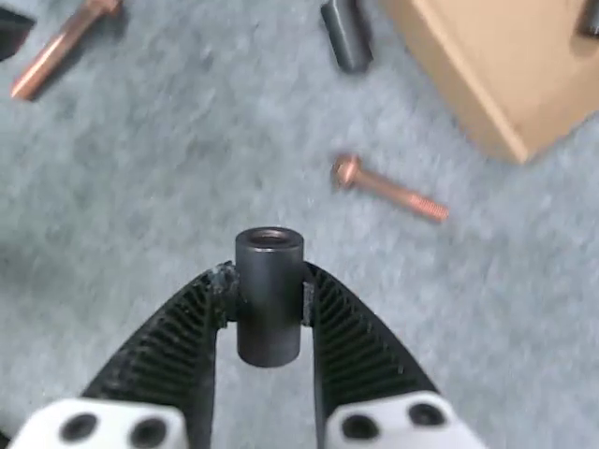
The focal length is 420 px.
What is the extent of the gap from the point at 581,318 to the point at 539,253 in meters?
0.06

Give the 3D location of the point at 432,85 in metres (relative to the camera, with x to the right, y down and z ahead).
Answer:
(0.076, -0.073, 0.234)

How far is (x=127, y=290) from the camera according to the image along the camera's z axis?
0.25 metres

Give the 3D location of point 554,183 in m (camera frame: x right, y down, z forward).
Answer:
(0.156, -0.021, 0.256)

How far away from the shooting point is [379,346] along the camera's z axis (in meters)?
0.10

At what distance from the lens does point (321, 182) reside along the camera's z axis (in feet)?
0.80

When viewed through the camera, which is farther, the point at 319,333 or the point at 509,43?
the point at 509,43

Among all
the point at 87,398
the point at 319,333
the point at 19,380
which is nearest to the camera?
the point at 87,398

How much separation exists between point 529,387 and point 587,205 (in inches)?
5.20

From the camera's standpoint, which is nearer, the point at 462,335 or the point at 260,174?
the point at 260,174

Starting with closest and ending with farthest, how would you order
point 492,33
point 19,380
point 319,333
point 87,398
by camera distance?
point 87,398 < point 319,333 < point 492,33 < point 19,380

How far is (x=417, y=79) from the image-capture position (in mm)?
232

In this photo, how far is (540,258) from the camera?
269 mm

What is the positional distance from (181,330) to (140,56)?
0.17 m

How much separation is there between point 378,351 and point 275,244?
4.2 centimetres

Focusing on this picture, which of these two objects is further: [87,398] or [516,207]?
[516,207]

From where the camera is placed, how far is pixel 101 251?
0.799ft

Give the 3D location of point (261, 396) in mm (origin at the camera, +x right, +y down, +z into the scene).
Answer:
(-21, 117, 280)

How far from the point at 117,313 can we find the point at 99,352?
2.9 centimetres

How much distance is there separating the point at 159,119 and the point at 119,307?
0.374ft

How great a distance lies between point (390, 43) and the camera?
226 millimetres

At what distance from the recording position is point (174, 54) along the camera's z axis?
0.22 meters

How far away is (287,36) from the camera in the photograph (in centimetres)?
22.0
